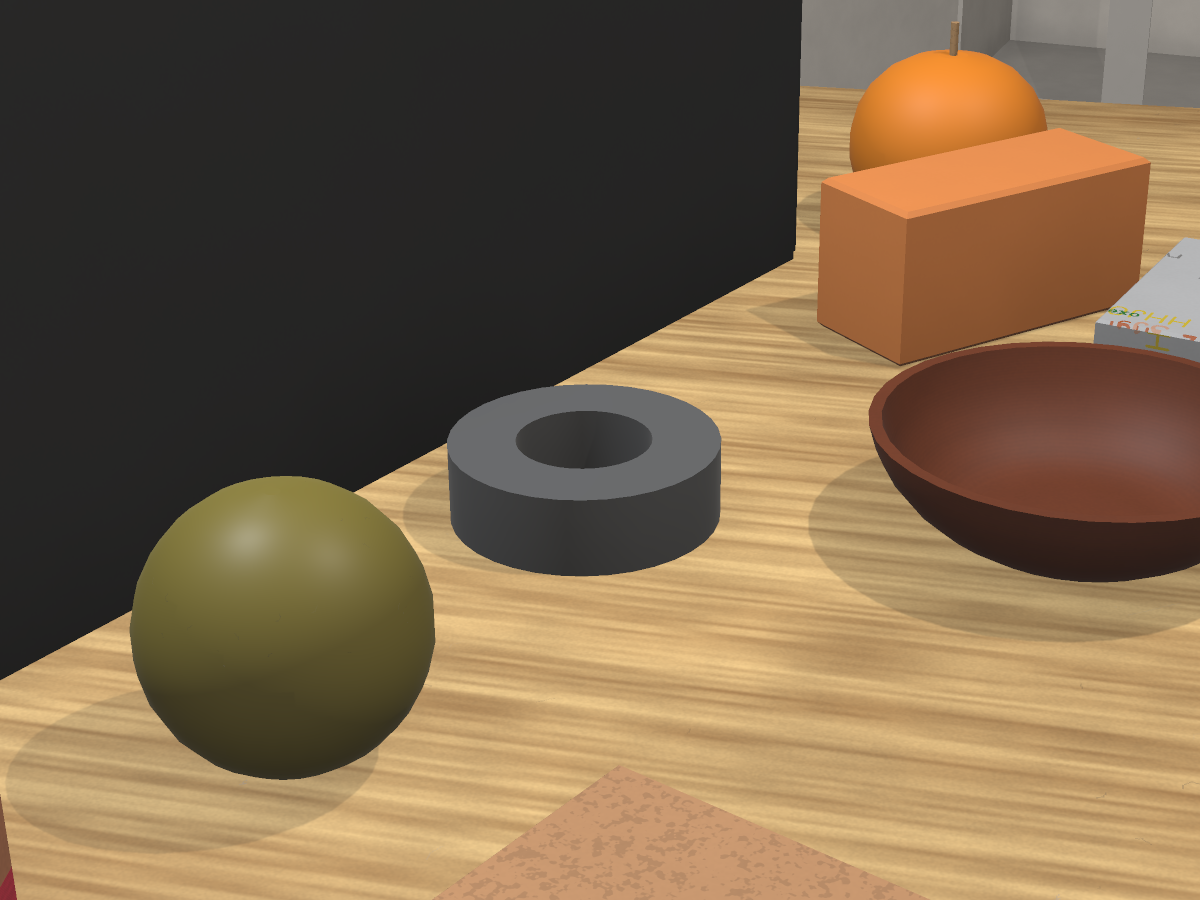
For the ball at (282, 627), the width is 5.5 centimetres.
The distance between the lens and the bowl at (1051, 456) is 51.6 centimetres.
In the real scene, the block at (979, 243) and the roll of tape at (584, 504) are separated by 16.8 centimetres, point to point.
